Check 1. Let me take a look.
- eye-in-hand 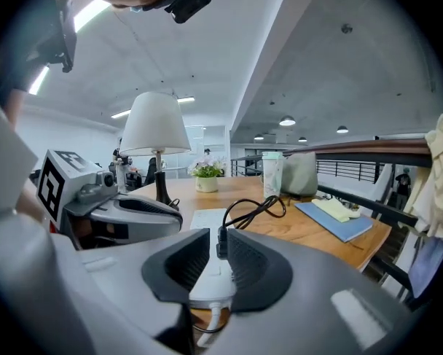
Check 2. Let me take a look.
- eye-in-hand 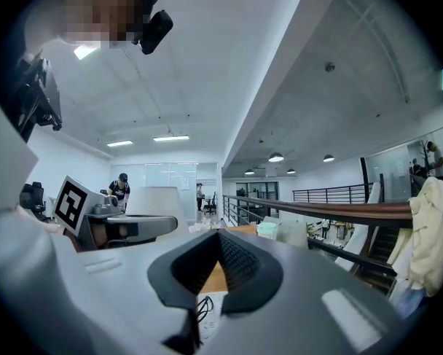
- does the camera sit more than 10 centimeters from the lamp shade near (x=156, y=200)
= Yes
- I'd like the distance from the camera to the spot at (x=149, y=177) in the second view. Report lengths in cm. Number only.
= 413.7
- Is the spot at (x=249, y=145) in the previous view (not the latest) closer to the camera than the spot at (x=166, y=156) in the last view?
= No
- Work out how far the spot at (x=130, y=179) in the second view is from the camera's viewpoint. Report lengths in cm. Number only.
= 403.9
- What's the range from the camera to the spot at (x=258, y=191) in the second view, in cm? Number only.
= 611.9
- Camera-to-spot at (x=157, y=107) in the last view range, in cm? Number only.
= 273.9
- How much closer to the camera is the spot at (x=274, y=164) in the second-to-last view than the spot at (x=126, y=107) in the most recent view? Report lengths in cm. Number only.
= 204.1
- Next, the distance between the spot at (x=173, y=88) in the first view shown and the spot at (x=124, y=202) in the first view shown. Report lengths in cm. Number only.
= 450.5
